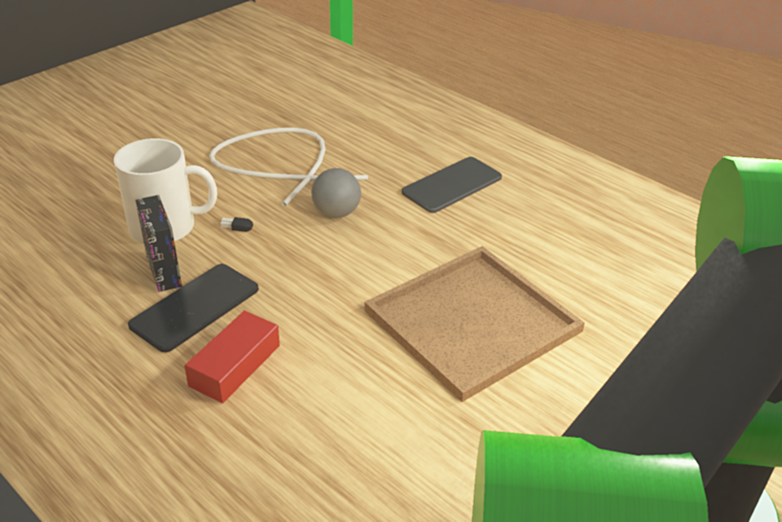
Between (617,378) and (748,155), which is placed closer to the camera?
(617,378)

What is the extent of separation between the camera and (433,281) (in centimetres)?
105.6

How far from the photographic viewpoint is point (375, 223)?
3.786 feet

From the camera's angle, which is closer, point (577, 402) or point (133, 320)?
point (577, 402)

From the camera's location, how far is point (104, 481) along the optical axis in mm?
820

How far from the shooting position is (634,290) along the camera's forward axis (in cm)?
105.6

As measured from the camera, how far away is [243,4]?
172.0 centimetres

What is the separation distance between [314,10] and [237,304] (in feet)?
10.284

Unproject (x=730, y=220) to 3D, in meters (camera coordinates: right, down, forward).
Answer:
(0.228, -0.027, 0.578)

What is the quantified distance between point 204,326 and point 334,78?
0.640 meters

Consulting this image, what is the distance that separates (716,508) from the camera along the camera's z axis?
28.02 inches

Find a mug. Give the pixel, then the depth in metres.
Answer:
(160, 183), 1.055 metres

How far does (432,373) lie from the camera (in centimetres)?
93.7

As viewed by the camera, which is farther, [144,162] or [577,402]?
[144,162]

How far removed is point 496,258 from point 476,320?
0.357 ft

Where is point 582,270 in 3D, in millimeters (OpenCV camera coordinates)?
(242, 12, 1085)

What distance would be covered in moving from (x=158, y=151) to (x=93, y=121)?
11.64 inches

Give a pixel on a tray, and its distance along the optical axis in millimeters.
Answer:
(473, 321), 1002 millimeters

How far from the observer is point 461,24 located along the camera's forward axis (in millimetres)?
3819
